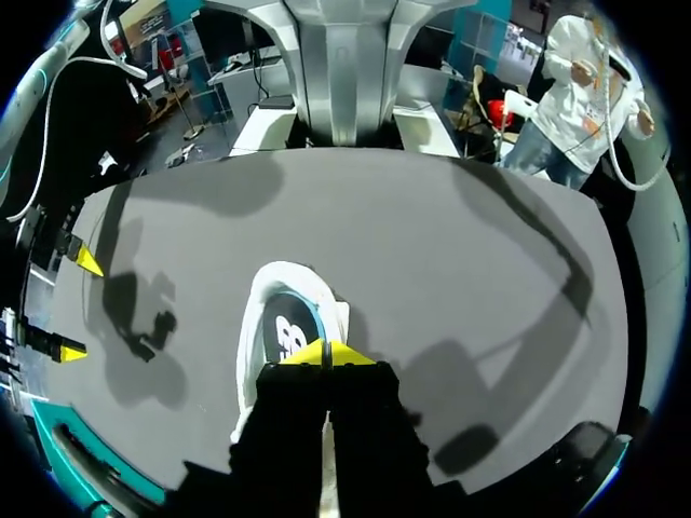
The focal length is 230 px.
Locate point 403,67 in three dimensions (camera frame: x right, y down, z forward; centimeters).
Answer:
(27.8, -81.7, 69.1)

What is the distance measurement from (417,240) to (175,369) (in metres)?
0.366

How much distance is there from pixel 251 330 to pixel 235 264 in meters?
0.139

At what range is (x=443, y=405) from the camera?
0.199 metres

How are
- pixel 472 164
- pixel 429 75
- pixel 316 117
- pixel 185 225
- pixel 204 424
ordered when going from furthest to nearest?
pixel 429 75 → pixel 316 117 → pixel 472 164 → pixel 185 225 → pixel 204 424

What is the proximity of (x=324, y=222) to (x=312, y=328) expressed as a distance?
174 mm

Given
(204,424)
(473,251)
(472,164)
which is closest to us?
(204,424)

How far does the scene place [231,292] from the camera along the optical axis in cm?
26.2

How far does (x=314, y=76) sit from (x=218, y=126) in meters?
1.876

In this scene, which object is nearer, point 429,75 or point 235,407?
point 235,407

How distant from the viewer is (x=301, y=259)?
27.9 cm

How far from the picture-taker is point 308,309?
0.157m

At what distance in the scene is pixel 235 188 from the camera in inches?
13.21

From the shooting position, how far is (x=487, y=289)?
25.4 cm

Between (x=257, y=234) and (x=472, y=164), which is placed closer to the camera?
(x=257, y=234)

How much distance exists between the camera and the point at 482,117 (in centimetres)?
109.2

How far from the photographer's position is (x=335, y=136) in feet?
2.102

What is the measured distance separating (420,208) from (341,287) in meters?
0.161

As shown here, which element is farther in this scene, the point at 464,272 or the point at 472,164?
the point at 472,164

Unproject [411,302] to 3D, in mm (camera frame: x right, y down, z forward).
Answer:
(85, 51, 253)

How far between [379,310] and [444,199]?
0.200 metres

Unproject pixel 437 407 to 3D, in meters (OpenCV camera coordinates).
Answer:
(0.112, 0.167, 0.199)

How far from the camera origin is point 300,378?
74 mm
